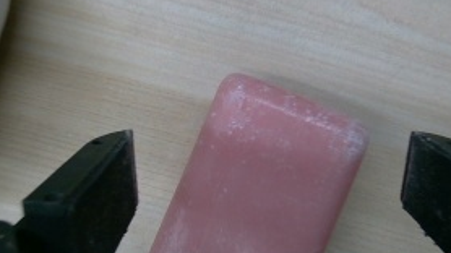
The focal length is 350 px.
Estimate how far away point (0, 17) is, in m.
0.128
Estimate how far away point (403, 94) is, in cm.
13.9
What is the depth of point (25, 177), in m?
0.147
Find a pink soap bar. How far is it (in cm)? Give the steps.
Pixel: (239, 245)
Edges: (183, 175), (330, 236)
Size in pixels = √((330 − 183)² + (236 − 175)²) = 159 px
Actual size ≈ 5.1 cm
Distance from the camera = focal length × actual size / size in pixels = 350 × 5.1 / 159 = 11.2 cm
